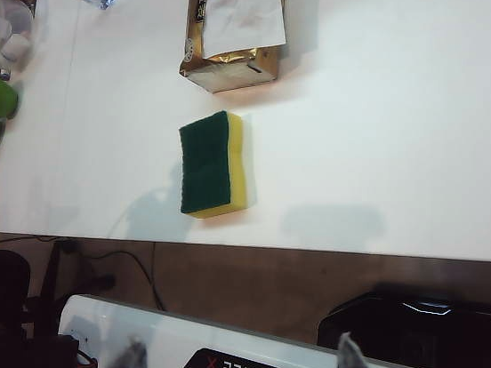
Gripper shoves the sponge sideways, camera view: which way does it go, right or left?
left

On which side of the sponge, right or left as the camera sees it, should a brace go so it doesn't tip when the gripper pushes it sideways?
left

